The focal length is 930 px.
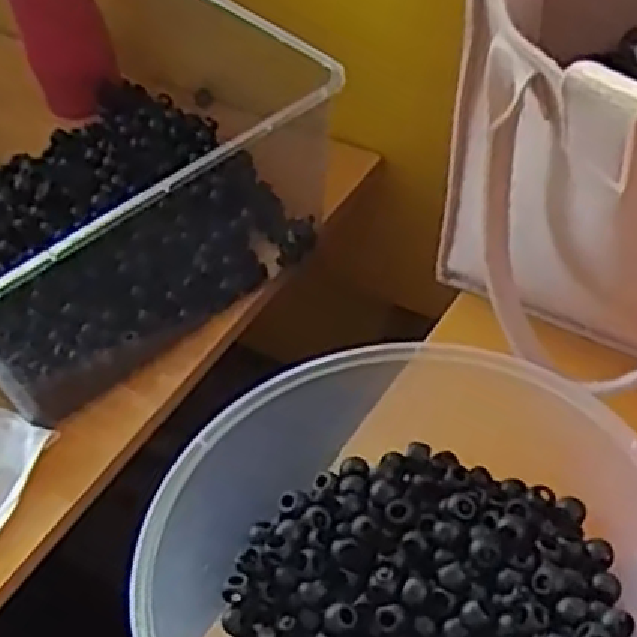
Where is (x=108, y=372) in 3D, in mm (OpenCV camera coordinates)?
(-142, 39, 636)

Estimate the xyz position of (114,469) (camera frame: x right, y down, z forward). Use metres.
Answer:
(-0.135, 0.103, 0.615)

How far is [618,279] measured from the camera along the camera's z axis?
46.4cm

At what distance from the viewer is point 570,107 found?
1.331 ft

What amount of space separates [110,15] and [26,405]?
367 millimetres

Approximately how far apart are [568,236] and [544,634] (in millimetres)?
197

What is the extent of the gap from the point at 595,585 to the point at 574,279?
0.16m

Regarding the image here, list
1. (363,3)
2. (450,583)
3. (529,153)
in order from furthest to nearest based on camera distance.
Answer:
1. (363,3)
2. (529,153)
3. (450,583)

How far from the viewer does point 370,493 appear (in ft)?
1.50

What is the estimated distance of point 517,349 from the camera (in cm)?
50.6

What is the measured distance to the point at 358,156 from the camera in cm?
78.2

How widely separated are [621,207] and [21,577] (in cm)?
40.9

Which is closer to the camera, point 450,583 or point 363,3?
point 450,583

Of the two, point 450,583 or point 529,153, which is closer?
point 450,583

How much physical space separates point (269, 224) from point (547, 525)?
1.280ft

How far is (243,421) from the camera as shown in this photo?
0.44m

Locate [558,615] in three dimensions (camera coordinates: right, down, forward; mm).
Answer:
(107, 133, 396)

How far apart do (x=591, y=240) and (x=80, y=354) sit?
1.125 ft

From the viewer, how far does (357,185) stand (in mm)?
782

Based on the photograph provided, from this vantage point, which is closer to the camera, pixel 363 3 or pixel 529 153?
pixel 529 153

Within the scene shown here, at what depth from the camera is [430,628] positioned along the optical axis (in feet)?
1.37

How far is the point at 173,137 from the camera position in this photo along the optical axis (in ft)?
2.58

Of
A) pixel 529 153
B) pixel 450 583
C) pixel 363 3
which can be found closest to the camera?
pixel 450 583
